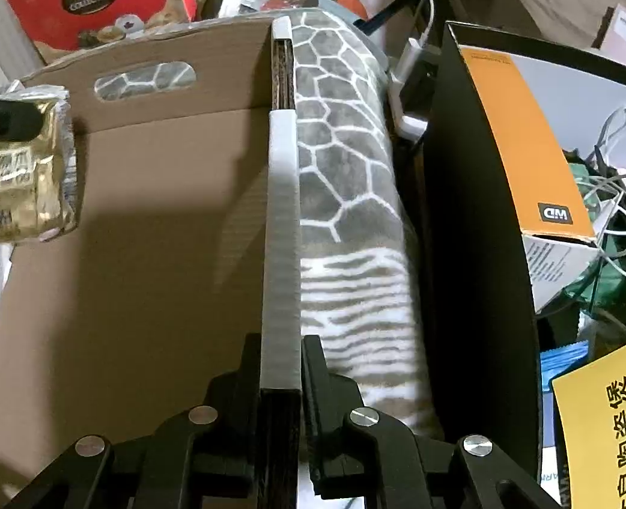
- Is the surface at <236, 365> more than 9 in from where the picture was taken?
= No
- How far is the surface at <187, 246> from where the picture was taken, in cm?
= 16.3
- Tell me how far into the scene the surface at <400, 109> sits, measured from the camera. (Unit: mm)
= 427
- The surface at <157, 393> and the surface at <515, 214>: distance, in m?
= 0.149
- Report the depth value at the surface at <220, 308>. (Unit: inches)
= 5.8
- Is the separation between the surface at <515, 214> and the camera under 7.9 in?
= Yes
